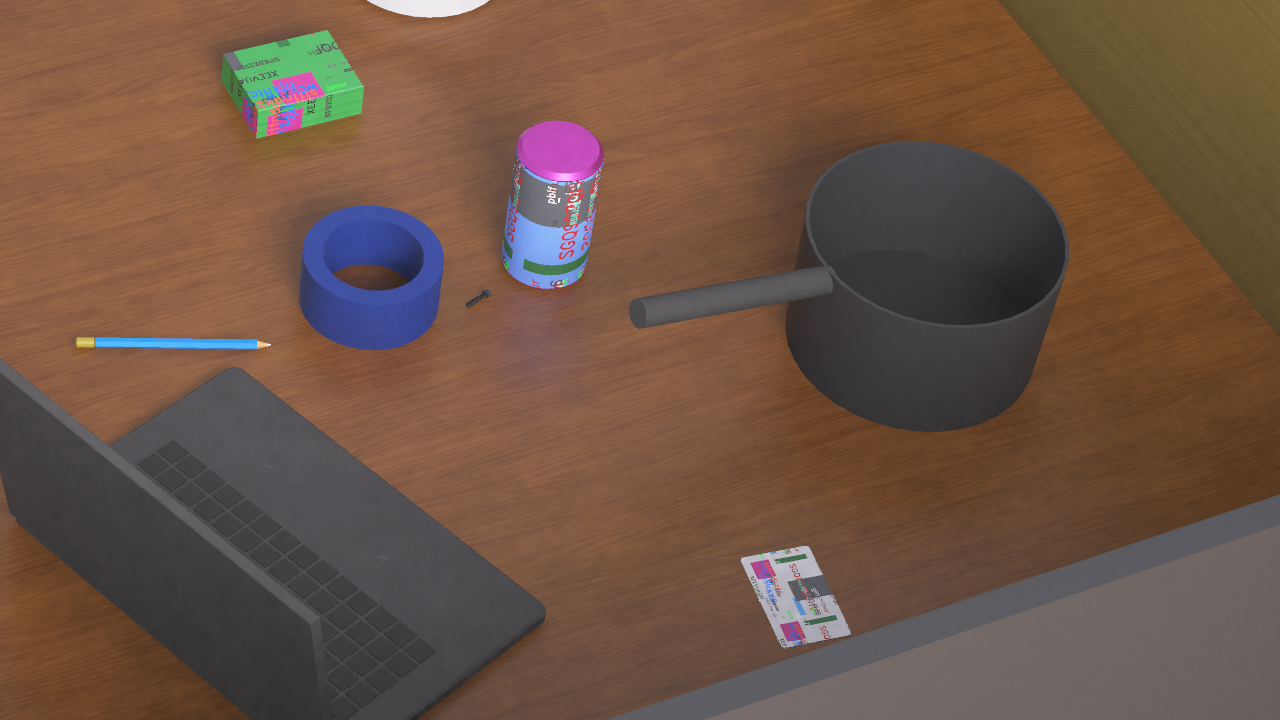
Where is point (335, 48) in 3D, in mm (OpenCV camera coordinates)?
(-243, -249, 2862)

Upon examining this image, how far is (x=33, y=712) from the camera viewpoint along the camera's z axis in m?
2.40

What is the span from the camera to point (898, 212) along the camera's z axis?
2.79m

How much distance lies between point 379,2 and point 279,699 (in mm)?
780

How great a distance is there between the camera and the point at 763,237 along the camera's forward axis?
2817 millimetres

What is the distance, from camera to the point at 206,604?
234.1cm

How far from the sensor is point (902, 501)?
264.0 centimetres

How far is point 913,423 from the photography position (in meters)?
2.69

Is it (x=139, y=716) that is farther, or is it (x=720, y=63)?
(x=720, y=63)

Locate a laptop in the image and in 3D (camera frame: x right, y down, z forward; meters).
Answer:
(290, 522), at (-0.247, 0.115, 2.534)

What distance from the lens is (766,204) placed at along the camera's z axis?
2.84m

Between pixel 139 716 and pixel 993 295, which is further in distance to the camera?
pixel 993 295

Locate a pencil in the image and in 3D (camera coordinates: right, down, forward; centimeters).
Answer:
(169,343), at (-34.7, -1.2, 264.7)

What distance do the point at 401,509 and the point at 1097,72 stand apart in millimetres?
820

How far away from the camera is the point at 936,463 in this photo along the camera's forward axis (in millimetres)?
2671

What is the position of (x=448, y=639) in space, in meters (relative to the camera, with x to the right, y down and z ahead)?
(-0.132, 0.193, 2.478)

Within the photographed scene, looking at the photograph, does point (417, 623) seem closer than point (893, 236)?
Yes

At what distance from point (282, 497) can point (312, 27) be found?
524mm

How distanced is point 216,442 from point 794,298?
17.01 inches
